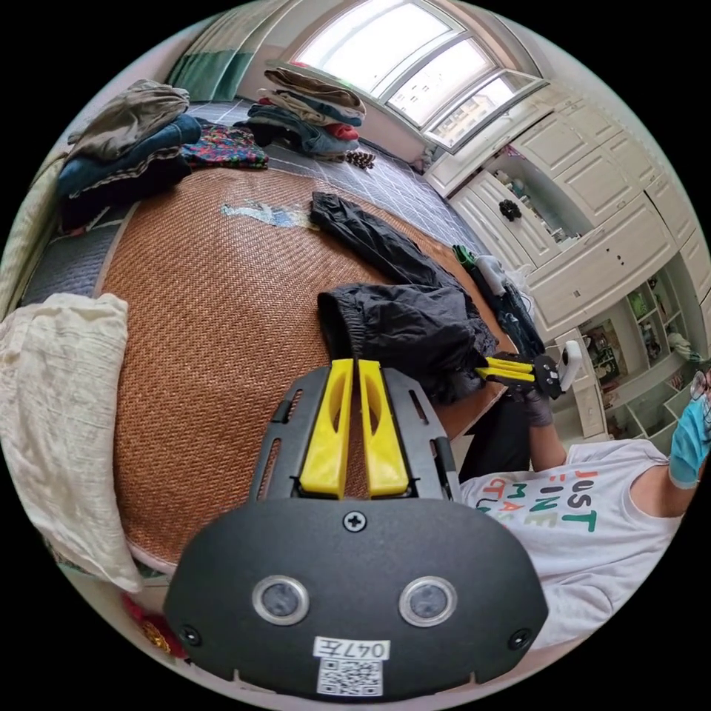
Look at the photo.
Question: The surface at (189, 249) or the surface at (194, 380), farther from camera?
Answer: surface at (189, 249)

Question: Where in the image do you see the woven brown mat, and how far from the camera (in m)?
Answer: (207, 311), 0.185 m

